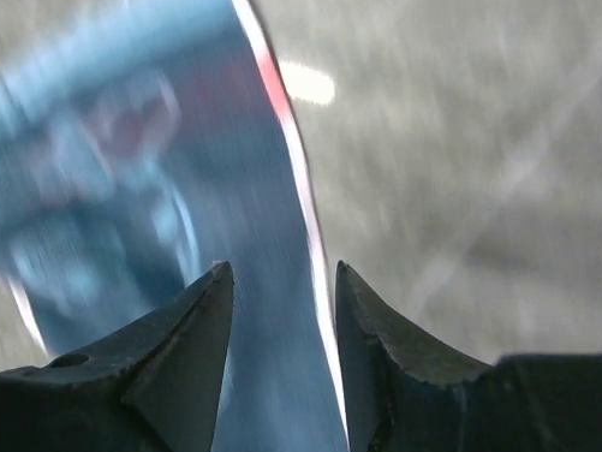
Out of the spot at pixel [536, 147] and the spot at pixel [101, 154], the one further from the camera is the spot at pixel [101, 154].
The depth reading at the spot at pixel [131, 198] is 229 mm.
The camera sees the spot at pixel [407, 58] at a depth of 184 mm.
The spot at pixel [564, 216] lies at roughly 185 mm from the camera.
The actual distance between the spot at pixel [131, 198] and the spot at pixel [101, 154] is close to 26 mm.
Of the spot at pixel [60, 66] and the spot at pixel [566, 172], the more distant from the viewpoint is the spot at pixel [60, 66].
